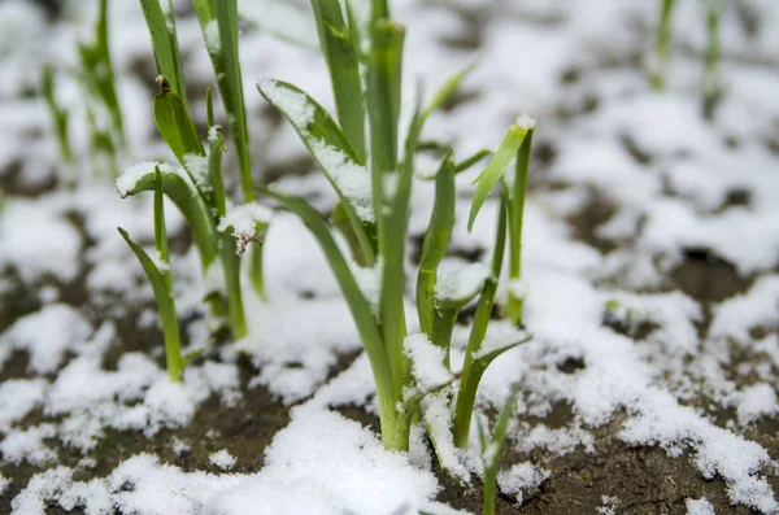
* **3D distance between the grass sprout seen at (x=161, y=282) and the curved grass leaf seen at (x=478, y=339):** 4 inches
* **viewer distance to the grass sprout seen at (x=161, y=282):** 13 inches
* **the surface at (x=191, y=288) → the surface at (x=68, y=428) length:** 3 inches
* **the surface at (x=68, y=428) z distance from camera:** 14 inches
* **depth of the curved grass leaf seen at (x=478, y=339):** 12 inches
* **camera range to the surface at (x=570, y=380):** 14 inches
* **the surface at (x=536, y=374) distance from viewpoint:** 14 inches
